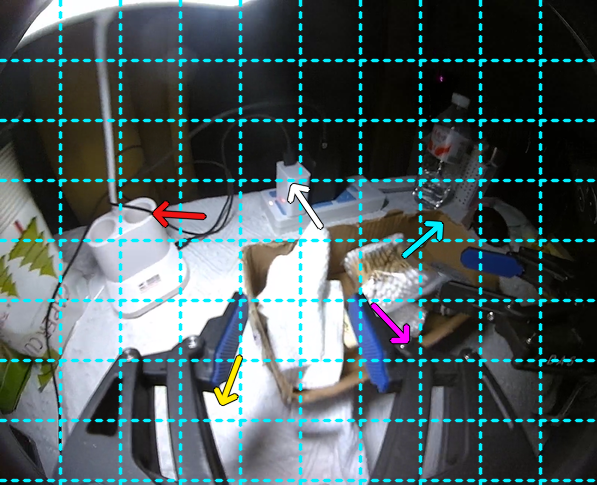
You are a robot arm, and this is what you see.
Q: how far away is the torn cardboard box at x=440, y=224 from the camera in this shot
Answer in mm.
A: Approx. 273 mm
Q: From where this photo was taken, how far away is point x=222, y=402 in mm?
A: Approx. 153 mm
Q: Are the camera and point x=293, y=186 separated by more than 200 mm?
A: Yes
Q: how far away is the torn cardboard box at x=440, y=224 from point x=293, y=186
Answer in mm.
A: Approx. 208 mm
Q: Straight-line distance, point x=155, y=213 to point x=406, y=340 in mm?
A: Approx. 243 mm
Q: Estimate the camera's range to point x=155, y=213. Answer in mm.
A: Approx. 208 mm
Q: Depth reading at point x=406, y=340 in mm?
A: Approx. 76 mm
